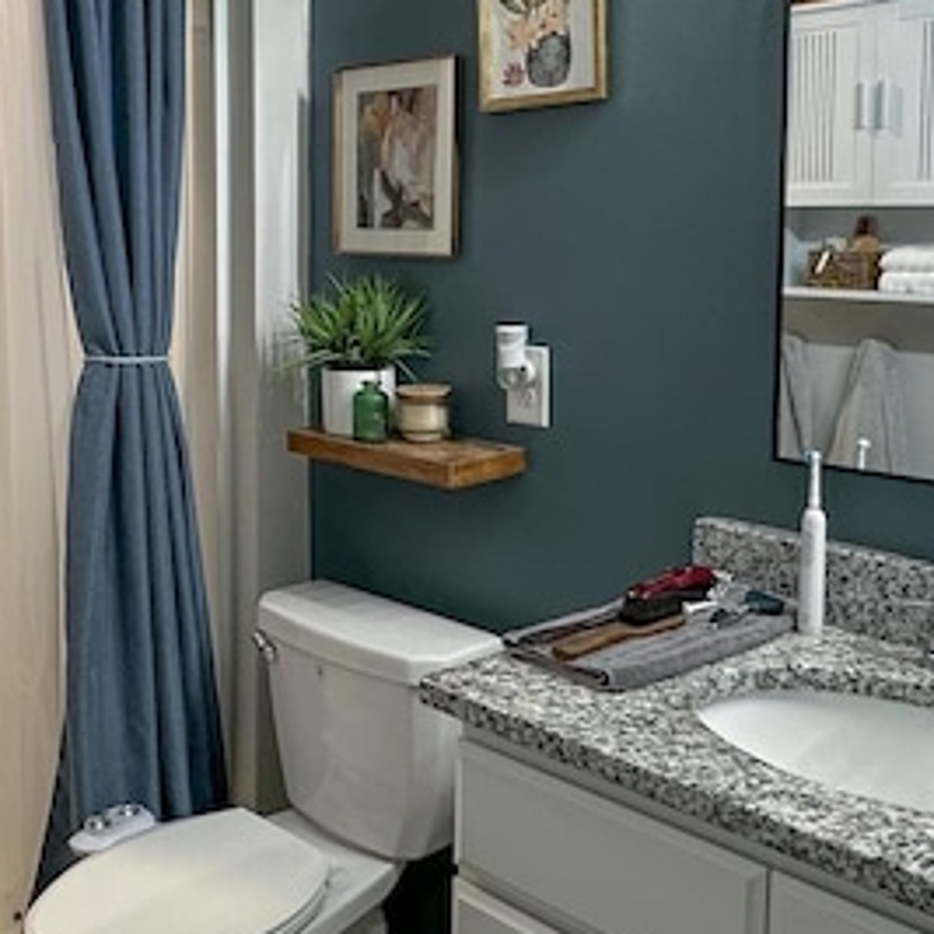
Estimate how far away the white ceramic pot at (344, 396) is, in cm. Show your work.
Edges: (319, 402), (393, 402)
Physical span ≈ 12.5 cm
Apparent span = 393 - 319 = 74 px
Focal length ≈ 1250 px
Depth = focal length × physical span / apparent span = 1250 × 12.5 / 74 = 211.1 cm
